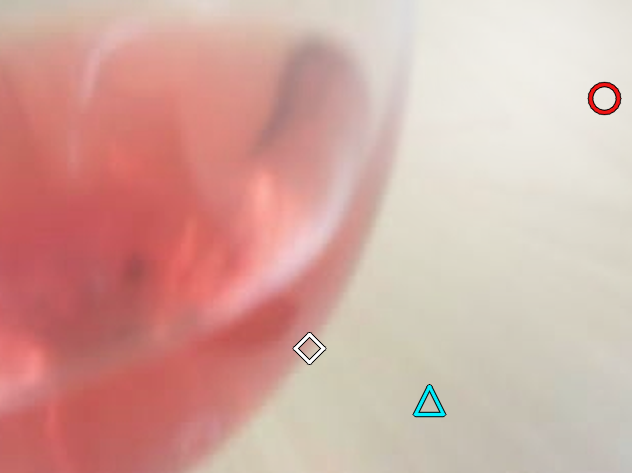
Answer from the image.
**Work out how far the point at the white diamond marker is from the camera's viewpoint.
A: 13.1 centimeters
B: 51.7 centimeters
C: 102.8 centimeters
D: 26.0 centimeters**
D

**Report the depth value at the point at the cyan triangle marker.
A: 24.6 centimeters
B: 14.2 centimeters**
A

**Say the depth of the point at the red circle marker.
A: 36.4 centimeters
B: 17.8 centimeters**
A

